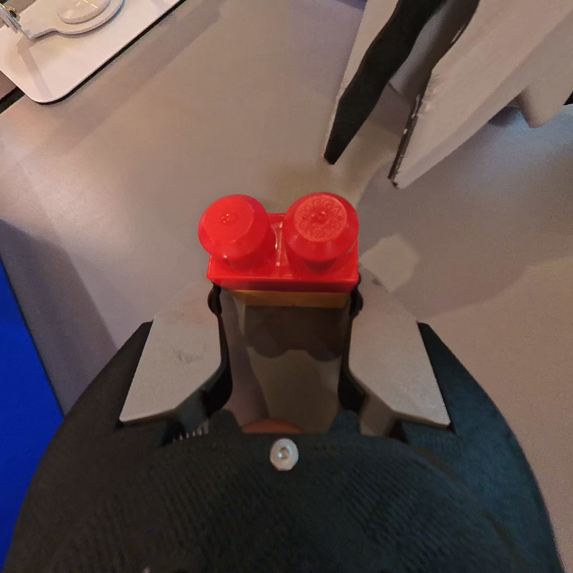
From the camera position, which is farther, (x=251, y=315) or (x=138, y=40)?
(x=138, y=40)

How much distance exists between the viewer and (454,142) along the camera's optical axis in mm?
68

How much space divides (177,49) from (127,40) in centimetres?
5.7

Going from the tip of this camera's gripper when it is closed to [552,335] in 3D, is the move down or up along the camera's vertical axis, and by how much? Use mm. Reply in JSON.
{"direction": "down", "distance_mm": 41}

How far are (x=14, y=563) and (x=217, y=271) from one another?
0.08m

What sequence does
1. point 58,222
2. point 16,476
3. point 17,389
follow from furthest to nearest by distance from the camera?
point 58,222, point 17,389, point 16,476

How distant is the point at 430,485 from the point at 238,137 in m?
0.23

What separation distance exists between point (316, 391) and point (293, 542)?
0.333ft

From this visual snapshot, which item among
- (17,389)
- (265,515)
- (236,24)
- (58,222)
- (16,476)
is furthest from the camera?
(236,24)

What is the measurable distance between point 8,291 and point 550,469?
34.5cm

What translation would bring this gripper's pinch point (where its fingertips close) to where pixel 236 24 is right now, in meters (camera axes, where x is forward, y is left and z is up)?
(0.079, 0.048, 0.238)

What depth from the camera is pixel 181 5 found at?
0.25m

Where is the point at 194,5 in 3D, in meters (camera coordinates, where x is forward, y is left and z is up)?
(0.249, 0.095, 0.290)

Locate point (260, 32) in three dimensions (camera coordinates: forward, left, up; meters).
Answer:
(0.225, 0.024, 0.237)

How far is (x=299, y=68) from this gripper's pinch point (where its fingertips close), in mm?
182

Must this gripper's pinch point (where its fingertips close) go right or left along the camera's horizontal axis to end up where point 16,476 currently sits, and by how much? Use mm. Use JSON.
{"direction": "left", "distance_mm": 124}

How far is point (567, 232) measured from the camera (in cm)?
14.3

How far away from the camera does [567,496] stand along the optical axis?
11.1 centimetres

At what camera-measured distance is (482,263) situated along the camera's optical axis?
0.474 feet

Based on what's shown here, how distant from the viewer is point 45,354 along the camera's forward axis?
165mm

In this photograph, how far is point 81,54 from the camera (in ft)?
0.80

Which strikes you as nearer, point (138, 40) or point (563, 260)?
point (563, 260)

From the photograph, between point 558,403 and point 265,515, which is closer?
point 265,515

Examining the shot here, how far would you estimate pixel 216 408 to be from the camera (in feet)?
0.24

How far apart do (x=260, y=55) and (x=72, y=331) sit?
27.5cm

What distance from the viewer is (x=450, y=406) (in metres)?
0.06

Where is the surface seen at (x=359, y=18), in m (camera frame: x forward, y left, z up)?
(0.213, -0.065, 0.237)
